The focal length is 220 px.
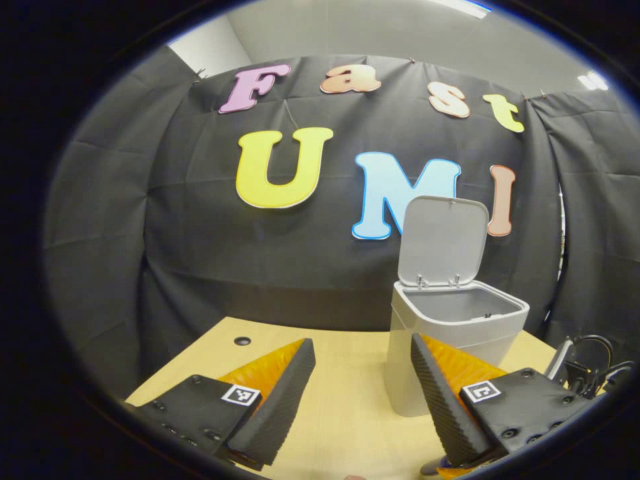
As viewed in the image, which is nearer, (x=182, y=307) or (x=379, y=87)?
(x=379, y=87)

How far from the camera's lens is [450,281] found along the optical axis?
0.41 metres

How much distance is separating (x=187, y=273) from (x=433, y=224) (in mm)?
957

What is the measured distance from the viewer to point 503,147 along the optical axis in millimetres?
549

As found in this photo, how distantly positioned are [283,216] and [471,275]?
604mm

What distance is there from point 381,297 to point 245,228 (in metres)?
0.56

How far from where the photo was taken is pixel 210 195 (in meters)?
0.76

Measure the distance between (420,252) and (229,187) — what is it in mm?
695

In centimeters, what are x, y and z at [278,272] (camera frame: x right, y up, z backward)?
(-15.1, -12.8, -74.0)

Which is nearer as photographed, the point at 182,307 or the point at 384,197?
the point at 384,197

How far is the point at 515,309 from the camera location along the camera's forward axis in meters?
0.23

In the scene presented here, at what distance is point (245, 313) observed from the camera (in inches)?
31.10

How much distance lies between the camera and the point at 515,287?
58.5cm

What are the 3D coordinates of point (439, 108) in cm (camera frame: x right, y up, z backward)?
(44.7, 62.7, -61.0)

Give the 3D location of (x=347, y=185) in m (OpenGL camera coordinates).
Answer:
(0.084, 0.207, -0.677)

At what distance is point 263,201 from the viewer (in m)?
0.73

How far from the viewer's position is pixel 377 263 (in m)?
0.68

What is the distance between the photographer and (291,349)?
127mm

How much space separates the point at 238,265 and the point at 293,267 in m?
0.22

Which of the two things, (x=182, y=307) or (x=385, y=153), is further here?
(x=182, y=307)

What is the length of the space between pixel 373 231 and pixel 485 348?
0.53 meters
